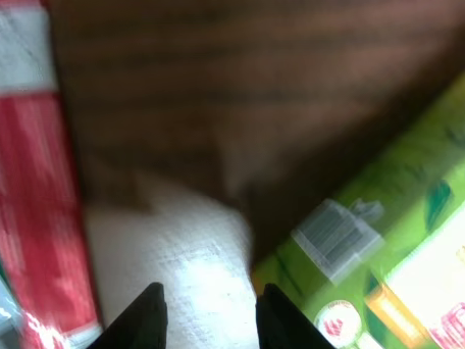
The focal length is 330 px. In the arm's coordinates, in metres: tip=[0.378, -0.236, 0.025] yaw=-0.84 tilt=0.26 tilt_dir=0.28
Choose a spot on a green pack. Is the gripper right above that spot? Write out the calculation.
Green pack: pixel (401, 266)
Going straight down, the gripper lands at: (197, 252)
Error right in the image: about 0.056 m
Error up in the image: about 0.010 m (measured parallel to the ground, though from here the point appears below the landing spot)
Image right, in the arm's axes = (cos(yaw), sin(yaw)) = (cos(-0.84), sin(-0.84)) = (0.667, -0.745)
Image up, in the arm's axes = (-sin(yaw), cos(yaw)) = (0.745, 0.667)
Move = error right * image right + error up * image up = 0.056 * (0.667, -0.745) + 0.010 * (0.745, 0.667) = (0.045, -0.035) m
New position = tip + move = (0.378, -0.236) + (0.045, -0.035) = (0.423, -0.271) m
Distance to move = sqrt(0.045^2 + (-0.035)^2) = 0.057 m
Lined up (within 0.02 m)? 0.057 >= 0.02, so no
